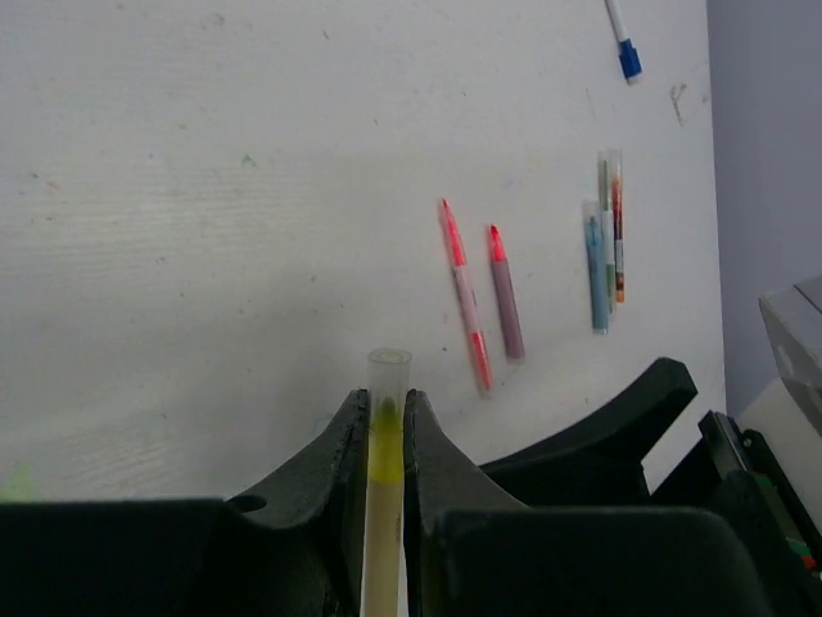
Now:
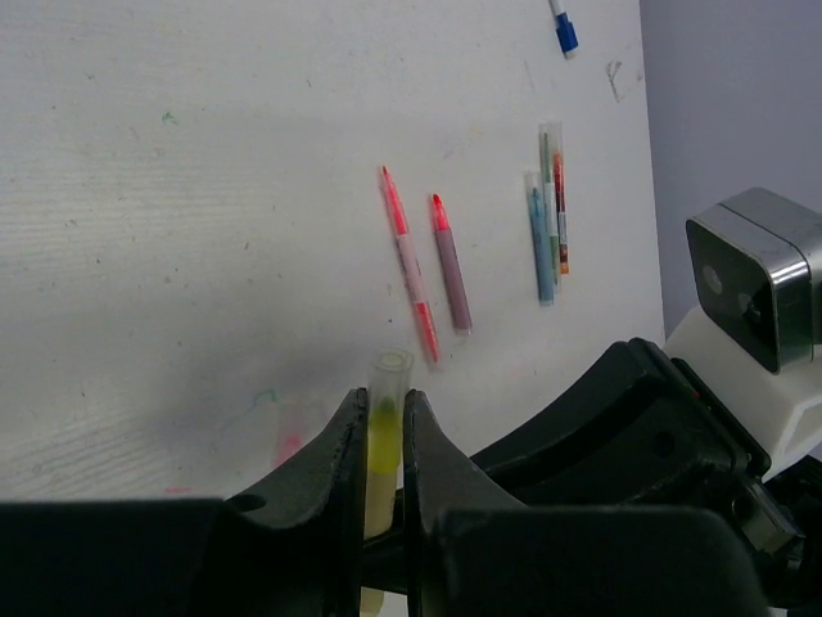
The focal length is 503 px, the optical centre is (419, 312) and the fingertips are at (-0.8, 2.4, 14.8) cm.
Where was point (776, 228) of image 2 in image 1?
out of view
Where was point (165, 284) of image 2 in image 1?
[238, 315]
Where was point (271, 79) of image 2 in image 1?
[341, 119]
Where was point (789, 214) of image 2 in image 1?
out of view
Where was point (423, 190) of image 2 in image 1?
[481, 221]
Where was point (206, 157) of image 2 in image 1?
[279, 195]
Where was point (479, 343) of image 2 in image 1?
[531, 372]
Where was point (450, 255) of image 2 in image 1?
[505, 284]
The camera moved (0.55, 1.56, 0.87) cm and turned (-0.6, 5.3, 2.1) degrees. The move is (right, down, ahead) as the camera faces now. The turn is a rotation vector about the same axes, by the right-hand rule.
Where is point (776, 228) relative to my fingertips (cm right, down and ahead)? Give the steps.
Same point in image 1: out of view, so can't triangulate
Depth ≈ 13.2 cm
Right of the camera ≈ 9.5 cm
Down from the camera ≈ -2.3 cm
Offset = (right, down, depth) - fingertips = (9.5, -2.3, 13.2) - (-0.8, 2.4, 14.8) = (10.3, -4.7, -1.6) cm
Would the fingertips close on that exact spot? no
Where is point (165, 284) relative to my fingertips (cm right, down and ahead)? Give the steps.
Same point in image 1: (238, 315)
Lens distortion: small
Without the rotation = (238, 315) rotated by (0.6, -5.3, -2.1) degrees = (184, 318)
Shift in y = 318 - 284 = 34 px
Pixels from centre = 318 - 312 = 6 px
Depth = (focal length · move down - pixels from centre · move ahead) / shift = (503 · 1.56 - 6 · 0.87) / 34 = (784.68 - 5.22) / 34 = 779.46 / 34 = 22.9 cm
Right of the camera = (x - centre x) · depth / focal length = (165 - 419) · 22.9 / 503 = -11.6 cm
Down from the camera = (y - centre y) · depth / focal length = (284 - 312) · 22.9 / 503 = -1.3 cm
Offset = (right, down, depth) - fingertips = (-11.6, -1.3, 22.9) - (-0.8, 2.4, 14.8) = (-10.8, -3.7, 8.1) cm
Would the fingertips close on that exact spot? no
